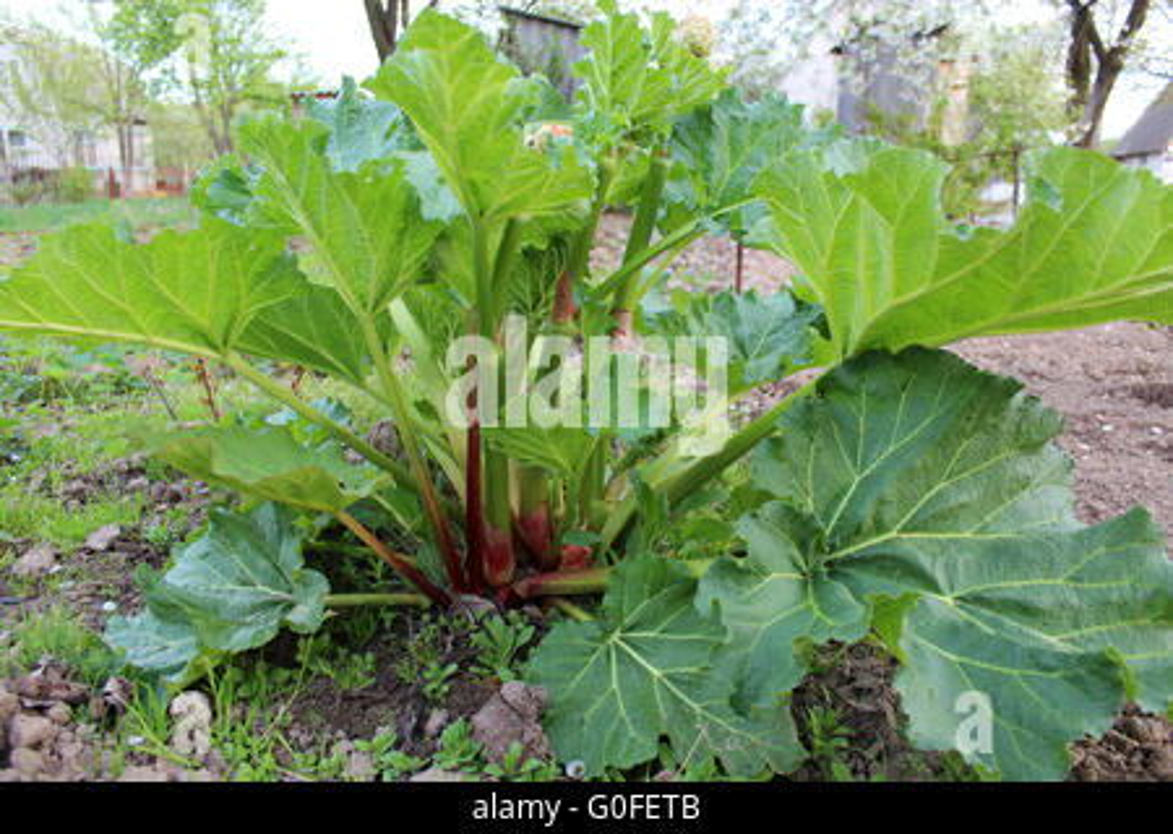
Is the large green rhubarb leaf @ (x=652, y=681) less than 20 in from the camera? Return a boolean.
False
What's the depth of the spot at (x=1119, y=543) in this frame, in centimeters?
That's 83.0 cm.
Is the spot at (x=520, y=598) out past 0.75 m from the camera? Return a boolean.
True
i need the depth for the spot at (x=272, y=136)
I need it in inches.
It's 34.1 in away.
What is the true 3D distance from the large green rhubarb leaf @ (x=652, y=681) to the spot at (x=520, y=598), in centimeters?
Somewhere around 22.7 cm.
